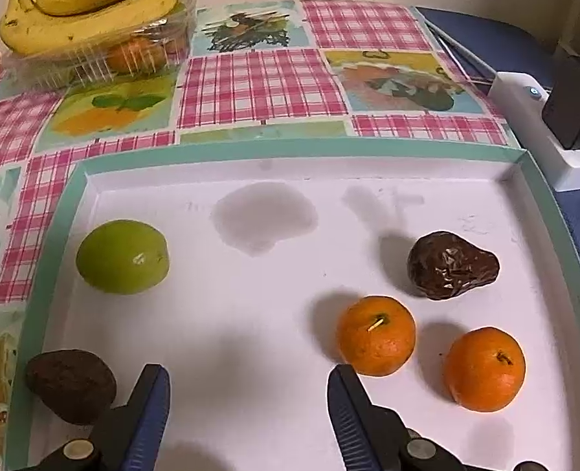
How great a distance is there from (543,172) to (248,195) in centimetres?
22.8

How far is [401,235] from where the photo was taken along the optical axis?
0.220 m

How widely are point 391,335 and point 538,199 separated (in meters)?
0.146

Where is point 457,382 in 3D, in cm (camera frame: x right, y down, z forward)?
(7.5, 6.2, 15.6)

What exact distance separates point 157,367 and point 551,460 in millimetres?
196

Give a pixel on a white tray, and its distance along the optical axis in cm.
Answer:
(377, 165), 23.8 cm

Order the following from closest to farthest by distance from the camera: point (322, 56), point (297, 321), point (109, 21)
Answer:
point (297, 321) < point (109, 21) < point (322, 56)

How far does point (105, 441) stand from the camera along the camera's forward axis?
7.2 centimetres

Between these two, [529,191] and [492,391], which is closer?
[492,391]

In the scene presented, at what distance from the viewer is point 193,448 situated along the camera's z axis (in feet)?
0.507

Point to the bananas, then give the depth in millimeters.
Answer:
(98, 2), 291 millimeters

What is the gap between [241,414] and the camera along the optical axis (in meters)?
0.165

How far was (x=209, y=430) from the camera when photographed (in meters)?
0.160

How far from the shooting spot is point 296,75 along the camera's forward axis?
0.309m

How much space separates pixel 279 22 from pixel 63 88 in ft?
0.752

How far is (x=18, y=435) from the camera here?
0.434 ft

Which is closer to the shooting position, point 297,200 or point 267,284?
point 267,284

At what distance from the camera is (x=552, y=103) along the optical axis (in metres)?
0.244

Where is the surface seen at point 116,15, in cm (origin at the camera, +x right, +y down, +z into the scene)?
(-14.0, -19.2, 27.7)
